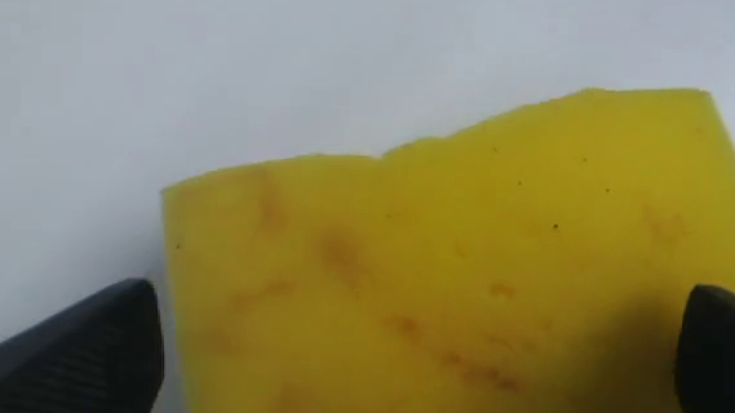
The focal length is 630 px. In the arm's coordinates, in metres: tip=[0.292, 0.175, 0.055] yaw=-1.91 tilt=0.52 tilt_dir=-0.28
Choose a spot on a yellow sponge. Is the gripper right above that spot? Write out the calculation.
Yellow sponge: pixel (454, 285)
Where the gripper would land: (420, 359)
Gap right in the picture ≈ 0.007 m
Gap up in the picture ≈ 0.014 m
Picture right, in the arm's axes = (cos(yaw), sin(yaw)) = (cos(-1.91), sin(-1.91)) = (-0.333, -0.943)
Picture up, in the arm's axes = (-sin(yaw), cos(yaw)) = (0.943, -0.333)
Move = gap right × picture right + gap up × picture up = 0.007 × (-0.333, -0.943) + 0.014 × (0.943, -0.333) = (0.011, -0.011) m
New position = tip + move = (0.292, 0.175) + (0.011, -0.011) = (0.303, 0.164) m
Length of the move = √(0.011² + (-0.011)²) = 0.016 m
Lined up (within 0.02 m)? 0.016 < 0.02, so yes
